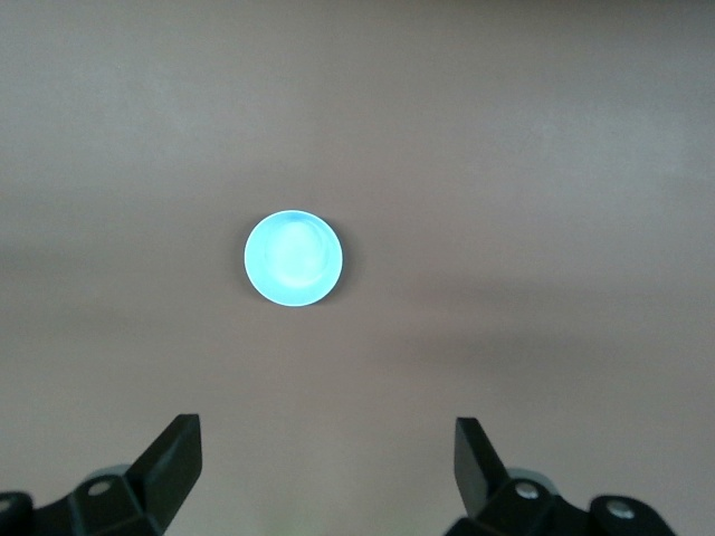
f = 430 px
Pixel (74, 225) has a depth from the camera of 55.6 centimeters.
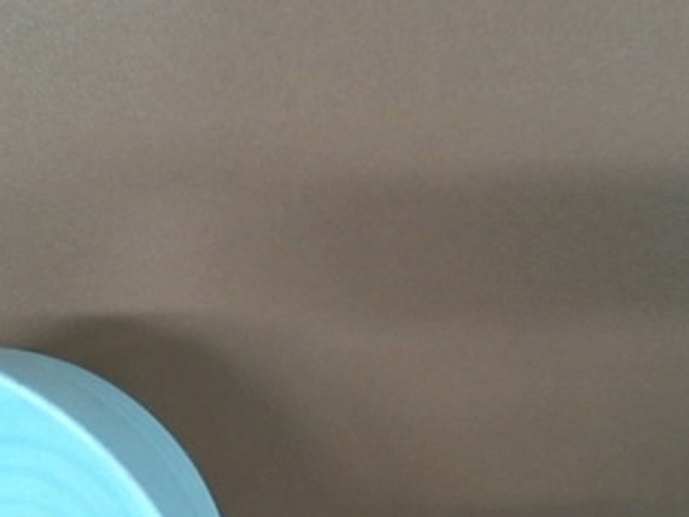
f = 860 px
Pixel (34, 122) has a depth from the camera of 18.5 centimeters.
